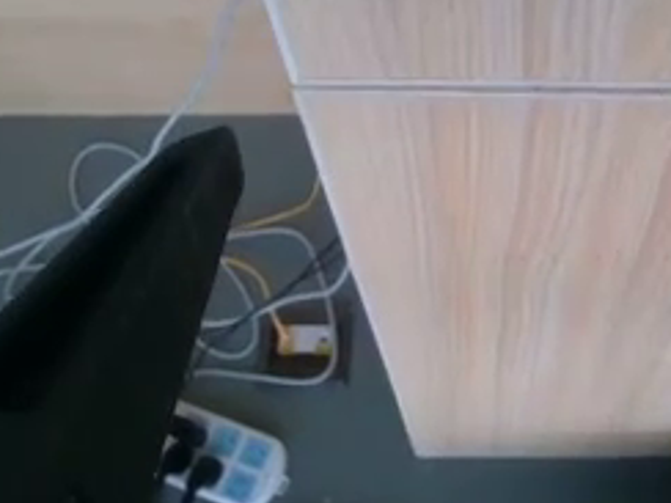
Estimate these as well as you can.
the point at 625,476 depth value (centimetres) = 99.8
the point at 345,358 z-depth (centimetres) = 107.8
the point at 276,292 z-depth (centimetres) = 111.0
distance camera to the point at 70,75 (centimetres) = 115.3
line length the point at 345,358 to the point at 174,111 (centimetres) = 38.1
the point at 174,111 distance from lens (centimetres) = 120.1
